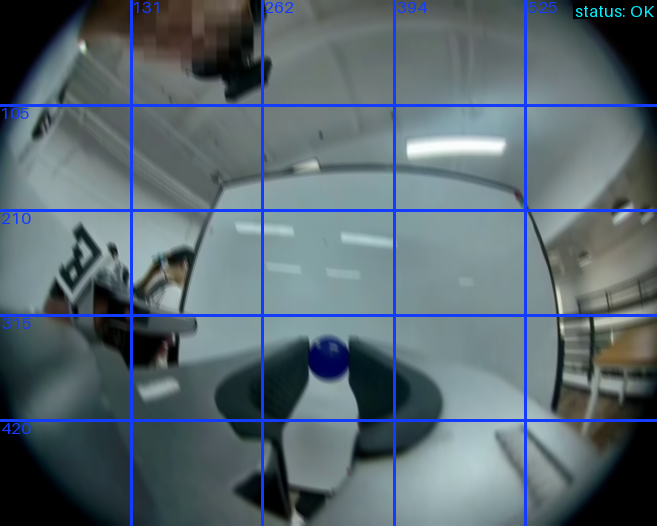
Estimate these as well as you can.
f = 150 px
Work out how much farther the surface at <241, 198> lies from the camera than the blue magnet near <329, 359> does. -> ~339 millimetres.
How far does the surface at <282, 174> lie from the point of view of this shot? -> ~452 millimetres.
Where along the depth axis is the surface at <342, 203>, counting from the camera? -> ~383 millimetres.
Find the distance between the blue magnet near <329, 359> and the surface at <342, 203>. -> ~359 millimetres.
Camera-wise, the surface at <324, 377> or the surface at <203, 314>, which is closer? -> The surface at <324, 377>.
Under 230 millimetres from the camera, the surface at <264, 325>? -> No.
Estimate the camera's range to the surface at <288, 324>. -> ~298 millimetres.
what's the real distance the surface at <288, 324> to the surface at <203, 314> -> ~245 millimetres.
